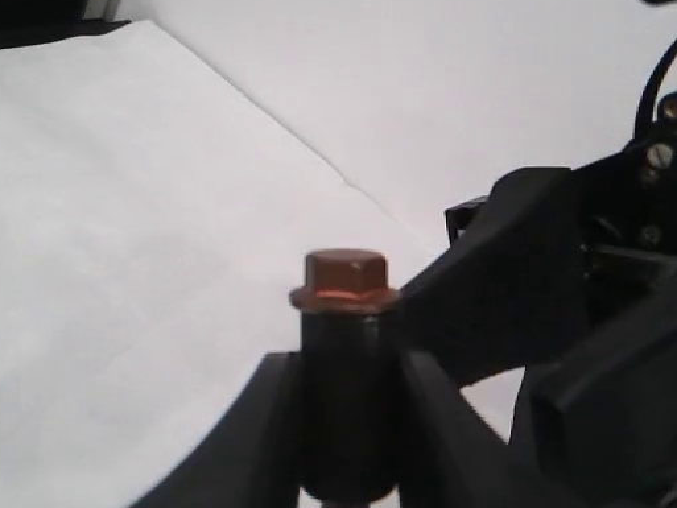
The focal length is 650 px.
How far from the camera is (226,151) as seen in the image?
69.3 centimetres

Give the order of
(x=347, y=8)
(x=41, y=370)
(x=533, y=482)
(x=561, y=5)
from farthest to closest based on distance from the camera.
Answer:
(x=347, y=8)
(x=561, y=5)
(x=41, y=370)
(x=533, y=482)

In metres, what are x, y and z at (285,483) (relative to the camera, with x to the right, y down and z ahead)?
(-0.008, 0.033, 0.096)

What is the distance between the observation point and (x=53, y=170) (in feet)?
1.753

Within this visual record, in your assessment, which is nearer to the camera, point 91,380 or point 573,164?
point 91,380

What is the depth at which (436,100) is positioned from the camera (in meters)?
0.696

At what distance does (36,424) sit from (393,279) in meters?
0.390

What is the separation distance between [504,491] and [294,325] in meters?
0.490

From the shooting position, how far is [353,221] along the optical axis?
2.400ft

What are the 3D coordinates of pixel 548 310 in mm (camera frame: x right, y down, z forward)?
(56, 15, 176)

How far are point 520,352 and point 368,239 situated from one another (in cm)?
55.4

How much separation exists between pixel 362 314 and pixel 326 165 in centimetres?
68.8

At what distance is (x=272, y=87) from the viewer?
0.770m

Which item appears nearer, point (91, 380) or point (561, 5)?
point (91, 380)

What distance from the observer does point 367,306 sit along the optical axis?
0.357ft

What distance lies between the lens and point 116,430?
40.9 cm

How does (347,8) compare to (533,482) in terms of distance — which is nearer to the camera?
(533,482)

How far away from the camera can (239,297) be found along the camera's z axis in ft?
1.798

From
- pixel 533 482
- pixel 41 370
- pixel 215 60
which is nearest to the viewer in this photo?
pixel 533 482

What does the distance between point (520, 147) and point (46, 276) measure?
1.543ft

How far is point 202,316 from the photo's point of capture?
51.1 centimetres

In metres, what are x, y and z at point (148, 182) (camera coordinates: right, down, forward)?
(-0.172, -0.065, 0.588)

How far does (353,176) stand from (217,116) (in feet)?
0.566
